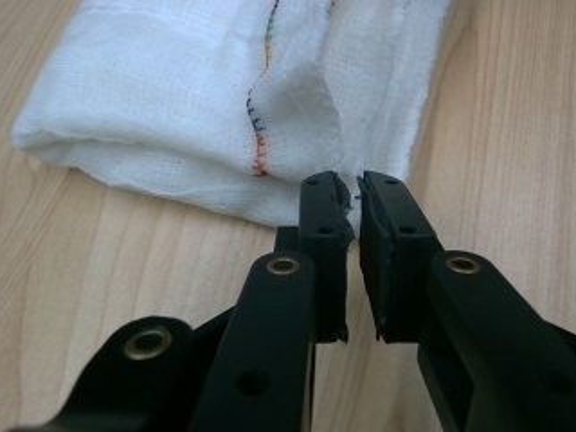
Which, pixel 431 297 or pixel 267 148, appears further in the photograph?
pixel 267 148

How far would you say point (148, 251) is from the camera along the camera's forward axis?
0.14 metres

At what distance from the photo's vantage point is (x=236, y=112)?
12.0 centimetres

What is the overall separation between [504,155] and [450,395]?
0.09m

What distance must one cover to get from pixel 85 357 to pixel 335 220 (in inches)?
3.94

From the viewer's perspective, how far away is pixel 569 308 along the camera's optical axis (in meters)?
0.11

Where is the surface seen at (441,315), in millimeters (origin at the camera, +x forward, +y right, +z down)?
(67, 27, 18)

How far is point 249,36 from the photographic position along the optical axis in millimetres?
125

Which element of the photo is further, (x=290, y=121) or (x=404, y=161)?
(x=404, y=161)

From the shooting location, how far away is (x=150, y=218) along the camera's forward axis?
0.15 m

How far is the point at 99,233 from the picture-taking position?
5.82 inches

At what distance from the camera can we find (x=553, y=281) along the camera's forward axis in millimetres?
109

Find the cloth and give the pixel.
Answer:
(175, 99)

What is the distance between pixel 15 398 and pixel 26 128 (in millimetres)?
88

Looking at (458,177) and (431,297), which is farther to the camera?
(458,177)

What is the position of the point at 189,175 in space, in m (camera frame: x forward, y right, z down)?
(0.131, -0.032, -0.013)

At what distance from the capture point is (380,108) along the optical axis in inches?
4.80

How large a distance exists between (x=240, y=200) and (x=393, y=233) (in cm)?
6.5
